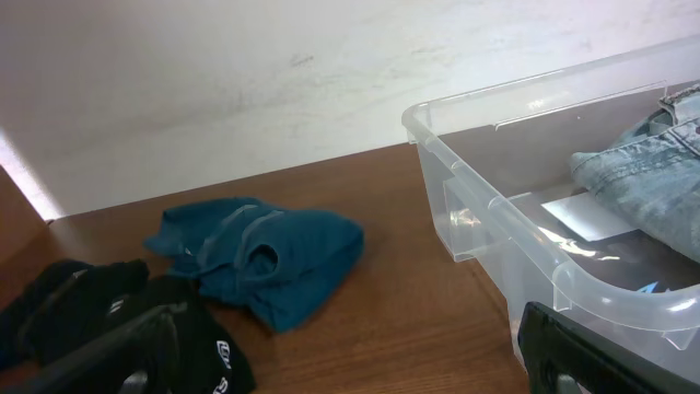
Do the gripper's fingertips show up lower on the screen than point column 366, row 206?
Yes.

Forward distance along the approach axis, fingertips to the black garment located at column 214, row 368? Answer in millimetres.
About 104 millimetres, forward only.

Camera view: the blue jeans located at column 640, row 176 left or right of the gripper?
From what I can see, right.

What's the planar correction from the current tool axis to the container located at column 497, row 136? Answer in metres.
The gripper should go 0.151 metres right and 0.032 metres down.

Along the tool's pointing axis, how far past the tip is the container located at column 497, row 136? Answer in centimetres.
Still 28.9 centimetres.

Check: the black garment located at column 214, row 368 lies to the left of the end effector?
yes

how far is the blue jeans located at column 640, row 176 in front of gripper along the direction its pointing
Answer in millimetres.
222 millimetres along the approach axis.

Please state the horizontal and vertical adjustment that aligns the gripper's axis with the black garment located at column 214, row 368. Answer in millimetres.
It's 99 millimetres left and 151 millimetres down.

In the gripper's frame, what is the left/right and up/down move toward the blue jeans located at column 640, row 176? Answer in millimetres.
Move 260 millimetres right and 49 millimetres down.

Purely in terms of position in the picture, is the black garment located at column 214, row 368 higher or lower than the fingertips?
In the picture, the black garment located at column 214, row 368 appears lower than the fingertips.

